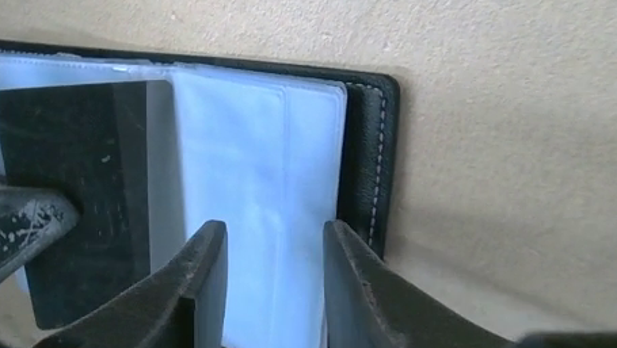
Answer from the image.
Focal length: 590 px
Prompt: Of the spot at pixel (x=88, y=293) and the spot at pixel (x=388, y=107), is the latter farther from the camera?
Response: Nope.

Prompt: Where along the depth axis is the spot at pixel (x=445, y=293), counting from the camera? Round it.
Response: 7 inches.

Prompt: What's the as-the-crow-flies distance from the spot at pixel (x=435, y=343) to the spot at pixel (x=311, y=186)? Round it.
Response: 4 inches.

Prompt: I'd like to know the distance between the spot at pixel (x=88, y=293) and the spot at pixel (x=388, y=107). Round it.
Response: 5 inches.

